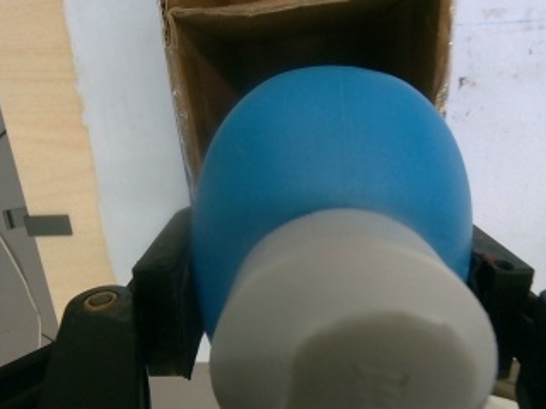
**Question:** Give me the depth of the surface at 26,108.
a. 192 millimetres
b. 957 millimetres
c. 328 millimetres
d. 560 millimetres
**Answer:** c

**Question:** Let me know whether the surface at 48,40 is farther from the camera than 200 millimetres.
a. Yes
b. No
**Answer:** a

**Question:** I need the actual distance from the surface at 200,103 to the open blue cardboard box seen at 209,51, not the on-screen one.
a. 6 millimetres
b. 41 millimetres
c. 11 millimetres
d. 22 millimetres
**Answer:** b

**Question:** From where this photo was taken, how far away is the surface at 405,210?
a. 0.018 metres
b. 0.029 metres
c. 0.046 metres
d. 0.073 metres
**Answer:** d

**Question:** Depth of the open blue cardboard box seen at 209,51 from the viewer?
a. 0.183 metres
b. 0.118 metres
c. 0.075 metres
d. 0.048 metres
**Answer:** a

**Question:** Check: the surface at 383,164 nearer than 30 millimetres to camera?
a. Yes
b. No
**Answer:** b

